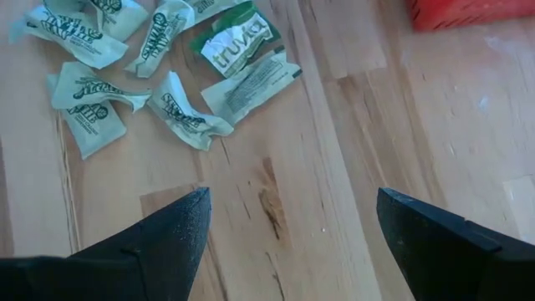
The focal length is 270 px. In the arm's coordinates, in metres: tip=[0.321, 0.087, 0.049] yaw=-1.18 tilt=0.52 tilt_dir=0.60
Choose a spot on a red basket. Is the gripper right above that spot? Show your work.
Red basket: at (435, 13)
Spot straight below the gripper: (300, 195)
Offset right in the image ≈ 0.079 m
Offset up in the image ≈ 0.102 m
Image right, in the arm's axes = (cos(yaw), sin(yaw)) = (cos(-1.18), sin(-1.18)) = (0.381, -0.925)
Image up, in the arm's axes = (-sin(yaw), cos(yaw)) = (0.925, 0.381)
Move = offset right × image right + offset up × image up = 0.079 × (0.381, -0.925) + 0.102 × (0.925, 0.381) = (0.124, -0.034) m
New position = tip + move = (0.321, 0.087) + (0.124, -0.034) = (0.445, 0.053) m
Distance to move = √(0.124² + (-0.034)²) = 0.129 m
Lined up (within 0.02 m)? 0.129 ≥ 0.02, so no
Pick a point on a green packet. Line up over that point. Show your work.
Green packet: at (229, 44)
Spot straight below the gripper: (300, 195)
Offset right in the image ≈ -0.044 m
Offset up in the image ≈ 0.096 m
Image right, in the arm's axes = (cos(yaw), sin(yaw)) = (cos(-1.18), sin(-1.18)) = (0.381, -0.925)
Image up, in the arm's axes = (-sin(yaw), cos(yaw)) = (0.925, 0.381)
Move = offset right × image right + offset up × image up = -0.044 × (0.381, -0.925) + 0.096 × (0.925, 0.381) = (0.072, 0.077) m
New position = tip + move = (0.321, 0.087) + (0.072, 0.077) = (0.393, 0.164) m
Distance to move = √(0.072² + 0.077²) = 0.105 m
Lined up before moving (within 0.02 m)? 0.105 ≥ 0.02, so no
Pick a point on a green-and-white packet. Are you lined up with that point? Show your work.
Green-and-white packet: at (194, 125)
Spot straight below the gripper: (300, 195)
Offset right in the image ≈ -0.065 m
Offset up in the image ≈ 0.043 m
Image right, in the arm's axes = (cos(yaw), sin(yaw)) = (cos(-1.18), sin(-1.18)) = (0.381, -0.925)
Image up, in the arm's axes = (-sin(yaw), cos(yaw)) = (0.925, 0.381)
Move = offset right × image right + offset up × image up = -0.065 × (0.381, -0.925) + 0.043 × (0.925, 0.381) = (0.015, 0.077) m
New position = tip + move = (0.321, 0.087) + (0.015, 0.077) = (0.336, 0.164) m
Distance to move = √(0.015² + 0.077²) = 0.078 m
Lined up (within 0.02 m)? 0.078 ≥ 0.02, so no
